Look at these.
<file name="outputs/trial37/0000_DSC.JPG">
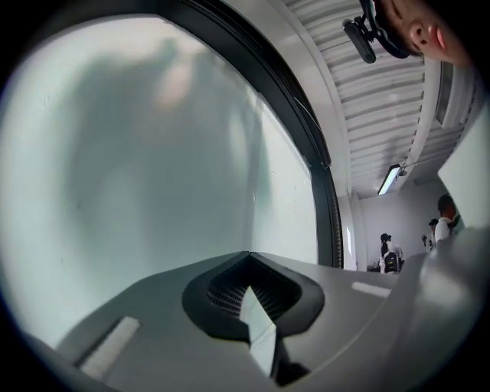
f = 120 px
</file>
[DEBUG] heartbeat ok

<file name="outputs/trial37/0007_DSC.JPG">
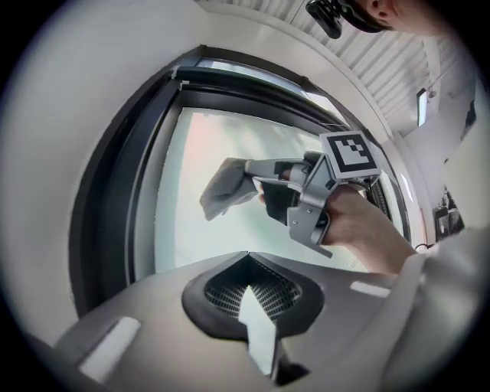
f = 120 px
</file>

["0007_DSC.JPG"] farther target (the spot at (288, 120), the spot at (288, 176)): spot at (288, 120)
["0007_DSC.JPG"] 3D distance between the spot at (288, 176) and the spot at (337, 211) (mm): 79
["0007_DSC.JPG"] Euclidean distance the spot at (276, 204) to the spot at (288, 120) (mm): 359
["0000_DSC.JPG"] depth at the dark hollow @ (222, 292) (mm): 67
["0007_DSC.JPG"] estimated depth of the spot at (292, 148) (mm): 349
